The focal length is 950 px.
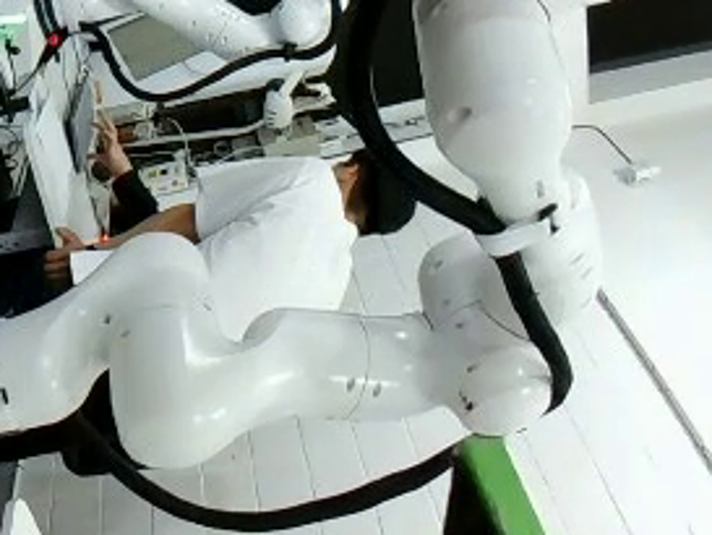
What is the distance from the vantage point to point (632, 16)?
208.23 inches

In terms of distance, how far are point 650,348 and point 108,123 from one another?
230.0 cm

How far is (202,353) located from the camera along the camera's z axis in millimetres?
828

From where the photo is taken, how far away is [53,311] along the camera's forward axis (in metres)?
0.867

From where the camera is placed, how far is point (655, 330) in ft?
12.385

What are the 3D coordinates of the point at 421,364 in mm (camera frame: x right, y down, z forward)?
(62, 90, 883)

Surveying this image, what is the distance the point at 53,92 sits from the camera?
2095 millimetres

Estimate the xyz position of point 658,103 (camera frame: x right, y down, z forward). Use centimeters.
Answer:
(178.6, -92.1, 528.1)

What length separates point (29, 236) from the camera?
1986mm

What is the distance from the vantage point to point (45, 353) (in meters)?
0.836

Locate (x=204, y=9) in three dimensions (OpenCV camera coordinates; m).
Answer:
(-0.293, -0.514, 1.812)

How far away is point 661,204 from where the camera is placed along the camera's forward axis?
4.497 meters

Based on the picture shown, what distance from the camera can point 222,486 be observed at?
336.5 centimetres

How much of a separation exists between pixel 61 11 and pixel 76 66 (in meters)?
0.559

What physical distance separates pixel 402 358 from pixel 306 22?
1155mm

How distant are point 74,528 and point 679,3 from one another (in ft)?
14.442
